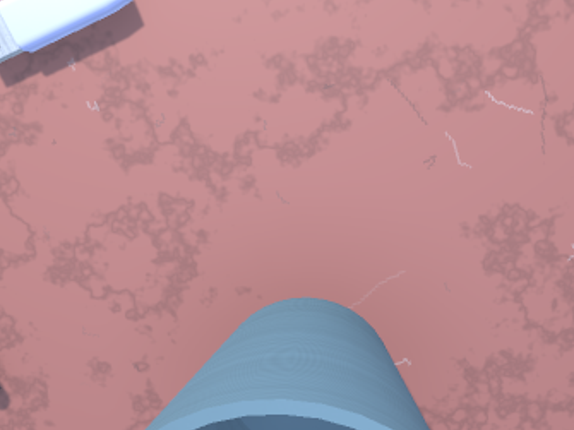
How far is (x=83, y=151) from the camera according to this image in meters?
0.200

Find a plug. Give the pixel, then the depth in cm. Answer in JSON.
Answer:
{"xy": [50, 9], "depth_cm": 18.3}

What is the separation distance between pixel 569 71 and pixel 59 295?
172mm

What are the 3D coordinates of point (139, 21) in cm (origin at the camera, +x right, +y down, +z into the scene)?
(-4.2, -5.5, 19.0)

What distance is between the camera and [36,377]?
217 millimetres

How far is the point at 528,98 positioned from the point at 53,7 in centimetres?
13.6

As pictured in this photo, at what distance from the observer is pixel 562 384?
0.202 meters

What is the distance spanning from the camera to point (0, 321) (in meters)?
0.214

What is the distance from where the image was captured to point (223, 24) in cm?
18.8

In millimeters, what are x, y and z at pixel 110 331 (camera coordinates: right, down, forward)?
(-58, 38, 211)

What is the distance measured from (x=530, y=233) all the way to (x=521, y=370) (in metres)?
0.047

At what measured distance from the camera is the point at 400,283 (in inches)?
7.85

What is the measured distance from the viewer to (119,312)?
0.210m

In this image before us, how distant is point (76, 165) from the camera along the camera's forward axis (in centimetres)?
20.1

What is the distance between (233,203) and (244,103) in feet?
0.099
